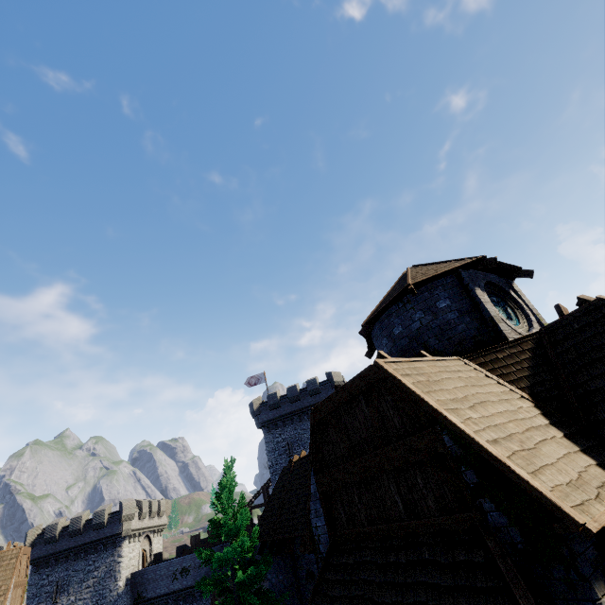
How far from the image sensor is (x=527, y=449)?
4812 millimetres

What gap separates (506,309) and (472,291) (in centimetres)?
205

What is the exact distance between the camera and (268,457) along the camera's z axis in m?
33.9

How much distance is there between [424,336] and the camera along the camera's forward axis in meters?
9.48

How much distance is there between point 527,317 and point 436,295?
349 centimetres

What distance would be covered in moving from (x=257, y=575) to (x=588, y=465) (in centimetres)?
1366

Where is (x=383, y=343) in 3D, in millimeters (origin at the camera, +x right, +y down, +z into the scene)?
(2952, 1502, 11047)

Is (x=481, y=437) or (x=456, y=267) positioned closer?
(x=481, y=437)

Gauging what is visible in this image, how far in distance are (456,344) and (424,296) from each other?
1.82 metres

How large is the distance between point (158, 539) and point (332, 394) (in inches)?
1870

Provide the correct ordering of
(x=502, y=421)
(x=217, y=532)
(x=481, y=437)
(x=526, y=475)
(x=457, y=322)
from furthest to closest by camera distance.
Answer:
1. (x=217, y=532)
2. (x=457, y=322)
3. (x=502, y=421)
4. (x=481, y=437)
5. (x=526, y=475)

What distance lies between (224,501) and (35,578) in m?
35.7

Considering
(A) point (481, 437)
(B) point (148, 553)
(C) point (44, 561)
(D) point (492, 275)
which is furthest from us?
(B) point (148, 553)

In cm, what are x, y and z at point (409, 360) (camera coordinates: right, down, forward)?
(250, 135, 704)

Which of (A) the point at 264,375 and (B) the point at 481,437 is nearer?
(B) the point at 481,437

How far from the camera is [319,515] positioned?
7871mm

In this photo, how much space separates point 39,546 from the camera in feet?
108

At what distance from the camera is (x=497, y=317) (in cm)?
881

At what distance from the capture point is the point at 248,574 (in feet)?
42.1

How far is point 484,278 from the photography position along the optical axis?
1032 centimetres

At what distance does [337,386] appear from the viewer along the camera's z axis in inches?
344

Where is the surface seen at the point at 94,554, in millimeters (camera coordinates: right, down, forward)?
(-22459, 27144, 32594)

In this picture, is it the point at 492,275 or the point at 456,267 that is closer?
the point at 456,267
